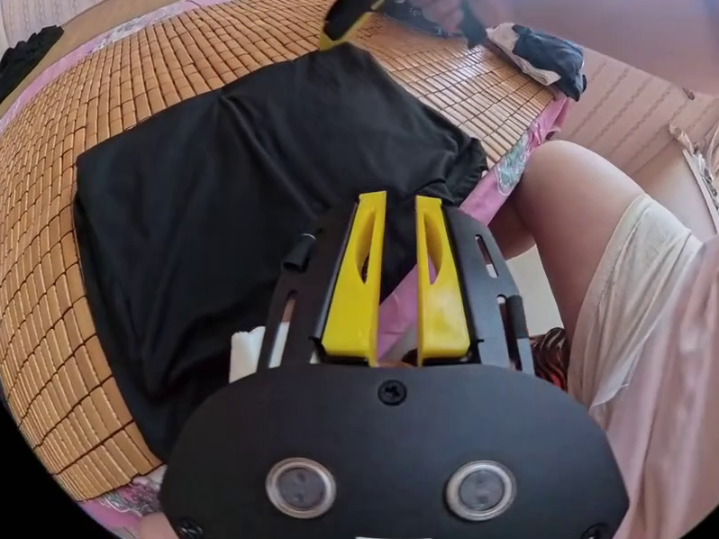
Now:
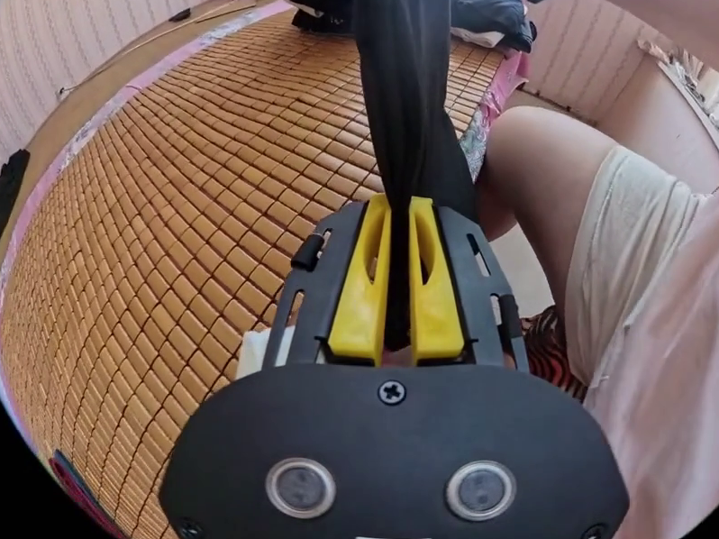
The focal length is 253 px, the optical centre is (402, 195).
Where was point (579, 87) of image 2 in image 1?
[603, 153]
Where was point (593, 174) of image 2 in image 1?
[623, 208]
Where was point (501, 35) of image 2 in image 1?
[558, 77]
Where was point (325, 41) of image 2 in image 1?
[397, 26]
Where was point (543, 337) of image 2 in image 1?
[548, 354]
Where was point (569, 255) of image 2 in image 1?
[590, 276]
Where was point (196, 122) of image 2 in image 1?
[255, 49]
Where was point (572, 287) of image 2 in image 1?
[588, 306]
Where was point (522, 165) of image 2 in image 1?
[558, 189]
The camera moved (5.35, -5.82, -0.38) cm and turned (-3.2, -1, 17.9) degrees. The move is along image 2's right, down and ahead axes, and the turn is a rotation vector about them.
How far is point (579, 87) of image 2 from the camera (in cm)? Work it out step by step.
Match in image 1: (603, 153)
Lens distortion: too large to triangulate
Depth by eye ≈ 130.7 cm
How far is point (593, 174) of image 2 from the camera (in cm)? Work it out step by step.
Match in image 1: (623, 208)
Lens distortion: too large to triangulate
Depth by eye ≈ 24.3 cm
